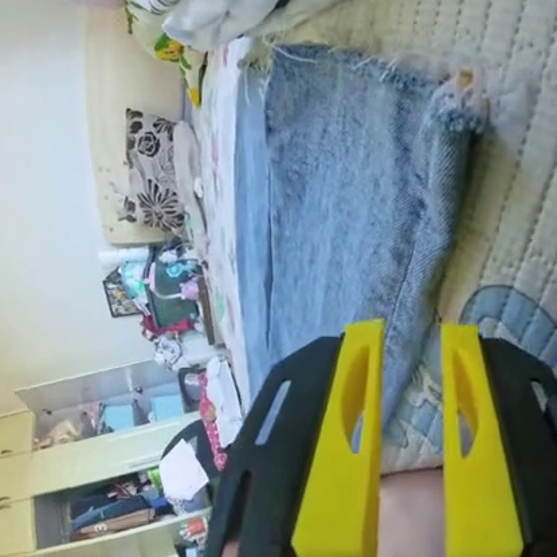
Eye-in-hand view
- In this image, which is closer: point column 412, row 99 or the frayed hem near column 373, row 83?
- Point column 412, row 99.
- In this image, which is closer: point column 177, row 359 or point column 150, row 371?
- Point column 177, row 359.
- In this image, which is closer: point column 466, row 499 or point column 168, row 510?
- Point column 466, row 499.
